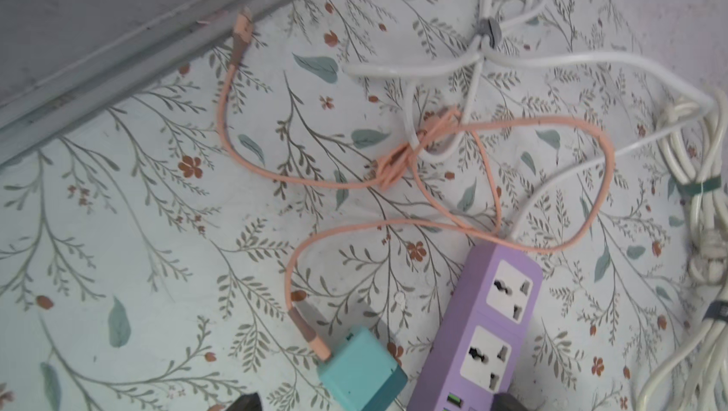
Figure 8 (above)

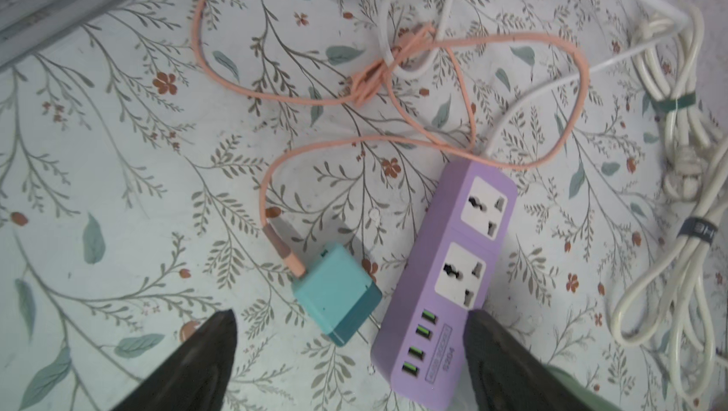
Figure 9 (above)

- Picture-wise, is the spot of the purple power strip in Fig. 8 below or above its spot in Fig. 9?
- Below.
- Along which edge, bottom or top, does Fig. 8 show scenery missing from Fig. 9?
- Top.
